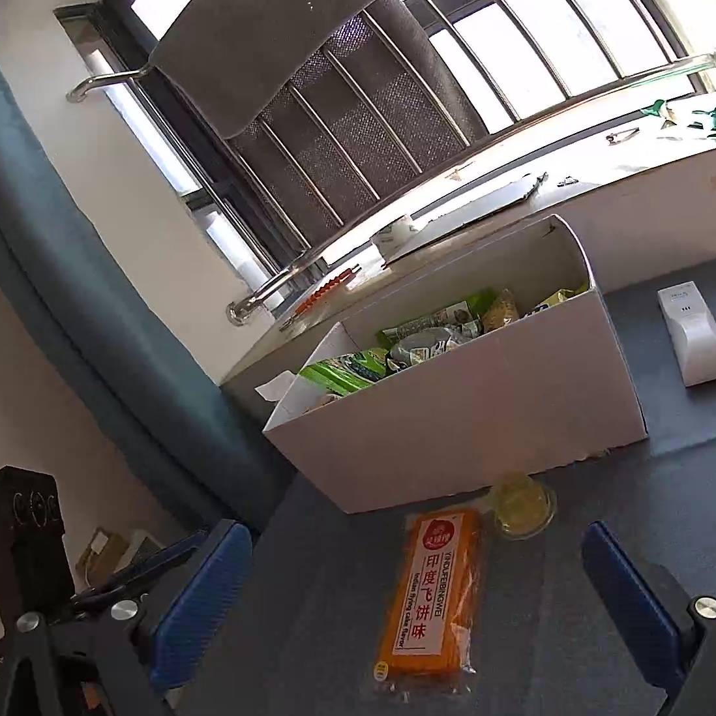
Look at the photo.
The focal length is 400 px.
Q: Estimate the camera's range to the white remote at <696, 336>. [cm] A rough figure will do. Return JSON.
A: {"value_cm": 24}
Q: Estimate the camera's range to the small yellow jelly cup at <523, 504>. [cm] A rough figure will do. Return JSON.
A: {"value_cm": 26}
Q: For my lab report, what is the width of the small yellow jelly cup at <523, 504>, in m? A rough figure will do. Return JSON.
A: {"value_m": 0.04}
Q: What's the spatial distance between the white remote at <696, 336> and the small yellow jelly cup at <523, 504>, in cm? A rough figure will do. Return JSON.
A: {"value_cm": 18}
